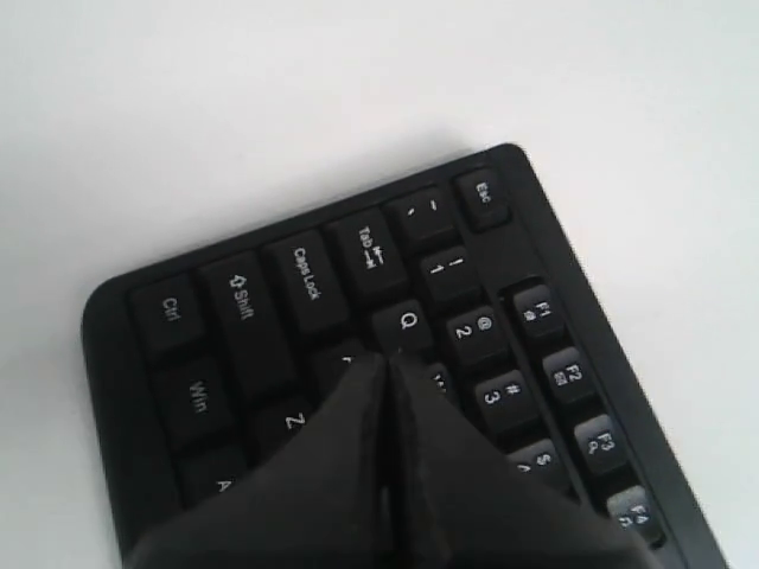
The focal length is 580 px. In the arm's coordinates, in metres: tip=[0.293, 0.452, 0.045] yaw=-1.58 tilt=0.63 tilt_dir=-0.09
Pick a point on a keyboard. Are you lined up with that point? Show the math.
Keyboard: at (238, 306)
Spot straight below the gripper: (368, 425)
Gap right in the picture ≈ -0.037 m
Gap up in the picture ≈ 0.031 m
Picture right, in the arm's axes = (cos(yaw), sin(yaw)) = (cos(-1.58), sin(-1.58)) = (-0.009, -1.000)
Picture up, in the arm's axes = (-sin(yaw), cos(yaw)) = (1.000, -0.009)
Move = gap right × picture right + gap up × picture up = -0.037 × (-0.009, -1.000) + 0.031 × (1.000, -0.009) = (0.031, 0.037) m
Target = tip + move = (0.293, 0.452) + (0.031, 0.037) = (0.324, 0.489) m
Distance to move = √(0.031² + 0.037²) = 0.048 m
Lined up (within 0.02 m)? 0.048 ≥ 0.02, so no
